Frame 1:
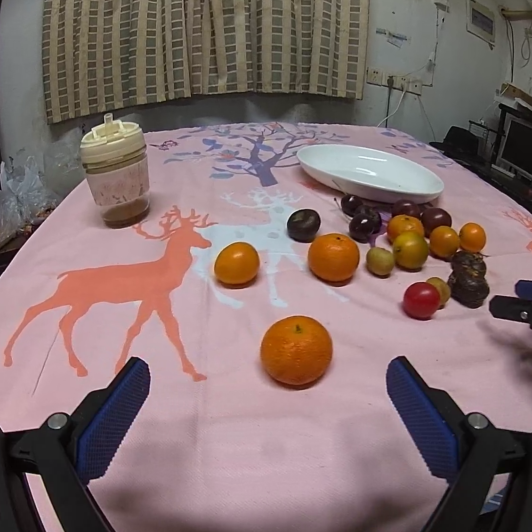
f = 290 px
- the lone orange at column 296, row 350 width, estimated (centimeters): 4.3
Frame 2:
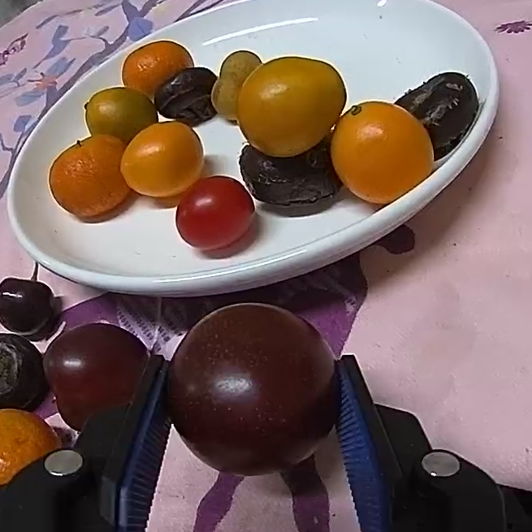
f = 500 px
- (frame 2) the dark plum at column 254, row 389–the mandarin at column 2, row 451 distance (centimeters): 10.0
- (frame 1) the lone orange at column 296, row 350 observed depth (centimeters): 15.8
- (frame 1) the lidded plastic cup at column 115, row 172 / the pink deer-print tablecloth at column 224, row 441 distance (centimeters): 28.9
